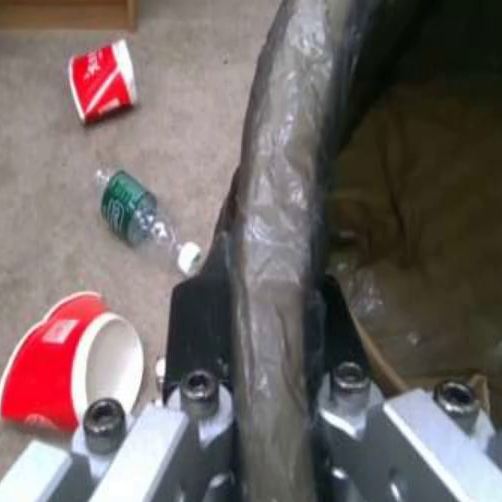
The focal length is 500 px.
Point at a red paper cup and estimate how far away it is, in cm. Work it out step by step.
Position in the image: (76, 359)
Endpoints: (13, 350), (142, 372)
Size in pixels = √((142 − 13)² + (372 − 350)²) = 131 px
Physical size ≈ 13.7 cm
Distance = focal length × physical size / size in pixels = 500 × 13.7 / 131 = 52.3 cm
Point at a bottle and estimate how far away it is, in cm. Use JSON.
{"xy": [133, 214], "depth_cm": 67.2}
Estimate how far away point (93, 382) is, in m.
0.492
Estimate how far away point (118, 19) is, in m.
1.112
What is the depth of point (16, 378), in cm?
50.7
